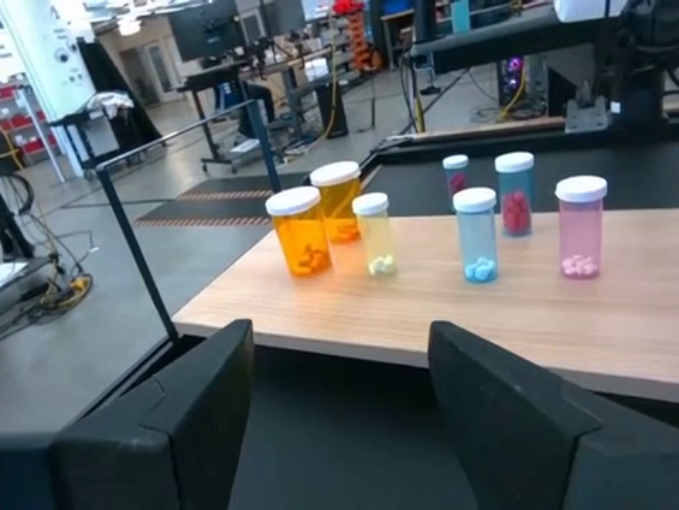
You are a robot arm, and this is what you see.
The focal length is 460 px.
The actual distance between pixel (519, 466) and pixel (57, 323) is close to 2.26 m.
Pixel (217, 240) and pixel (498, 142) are 1.71 m apart.
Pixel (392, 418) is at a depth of 0.28 m.
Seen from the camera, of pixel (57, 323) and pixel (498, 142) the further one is pixel (57, 323).
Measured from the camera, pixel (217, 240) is 2.17 m away.
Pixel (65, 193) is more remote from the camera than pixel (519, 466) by 3.39 m.
